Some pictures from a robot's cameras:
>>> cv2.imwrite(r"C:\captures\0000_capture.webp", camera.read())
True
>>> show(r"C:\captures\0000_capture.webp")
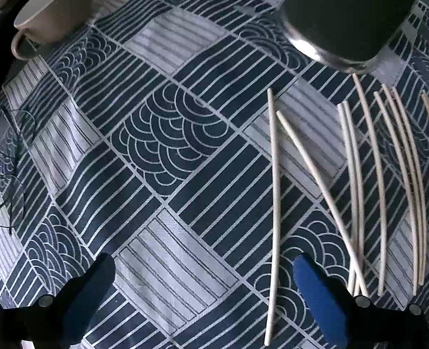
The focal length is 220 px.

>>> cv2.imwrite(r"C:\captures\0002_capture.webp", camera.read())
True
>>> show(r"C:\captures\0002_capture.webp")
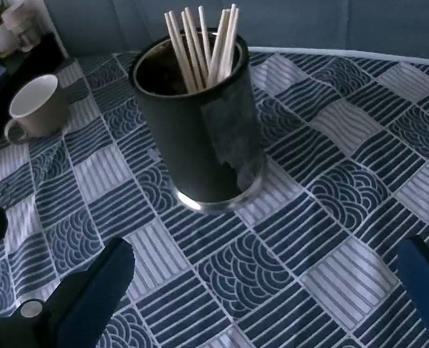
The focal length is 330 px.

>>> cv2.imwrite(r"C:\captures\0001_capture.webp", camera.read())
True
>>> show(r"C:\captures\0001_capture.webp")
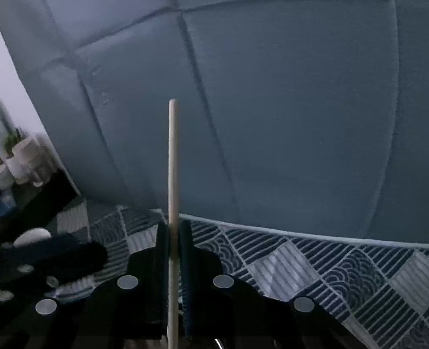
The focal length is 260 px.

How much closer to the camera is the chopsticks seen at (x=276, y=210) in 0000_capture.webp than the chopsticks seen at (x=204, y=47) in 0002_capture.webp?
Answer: 0.149 m
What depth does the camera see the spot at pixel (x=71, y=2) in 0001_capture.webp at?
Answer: 0.251 m
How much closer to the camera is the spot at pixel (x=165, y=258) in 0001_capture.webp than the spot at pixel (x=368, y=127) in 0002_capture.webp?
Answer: 0.296 m
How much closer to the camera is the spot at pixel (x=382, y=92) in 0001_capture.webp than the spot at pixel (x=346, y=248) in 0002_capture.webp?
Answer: 0.105 m
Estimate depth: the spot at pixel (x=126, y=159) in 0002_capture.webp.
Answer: 0.440 m
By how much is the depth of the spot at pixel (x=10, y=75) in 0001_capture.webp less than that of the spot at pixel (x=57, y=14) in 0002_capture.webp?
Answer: 0.182 m
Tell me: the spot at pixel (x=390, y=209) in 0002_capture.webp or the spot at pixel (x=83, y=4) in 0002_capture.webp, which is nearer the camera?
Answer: the spot at pixel (x=390, y=209) in 0002_capture.webp
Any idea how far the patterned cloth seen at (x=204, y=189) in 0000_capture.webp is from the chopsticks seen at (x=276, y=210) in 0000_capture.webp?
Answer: 0.054 m
